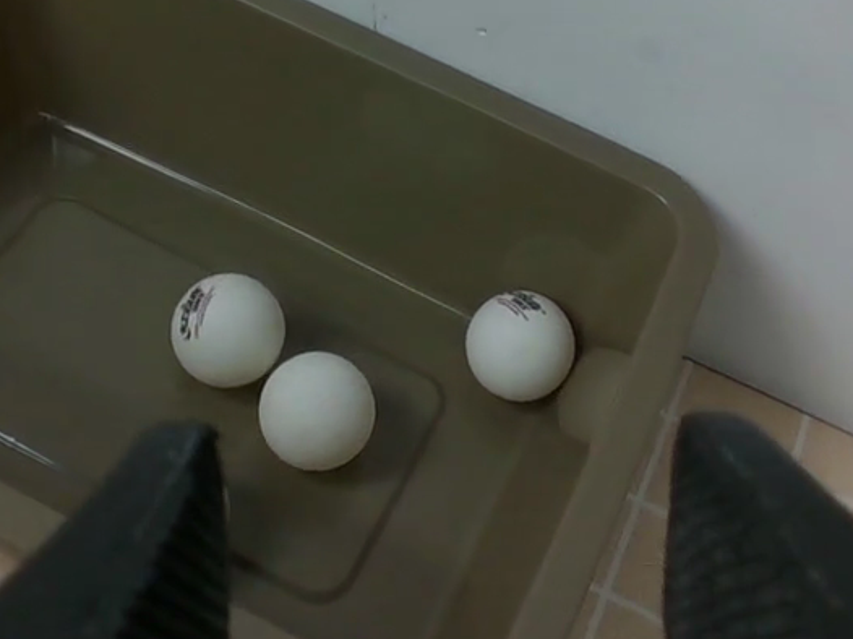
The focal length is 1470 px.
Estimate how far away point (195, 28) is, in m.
0.550
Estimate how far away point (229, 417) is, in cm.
52.4
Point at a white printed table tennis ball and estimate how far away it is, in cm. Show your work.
Position in the image: (229, 313)
Opposite edges: (171, 330), (284, 330)
Apparent size = 284 - 171 = 113 px
Physical size: about 4.0 cm
Depth = focal length * physical size / apparent size = 1470 * 4.0 / 113 = 52.0 cm
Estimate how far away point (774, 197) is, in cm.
51.5
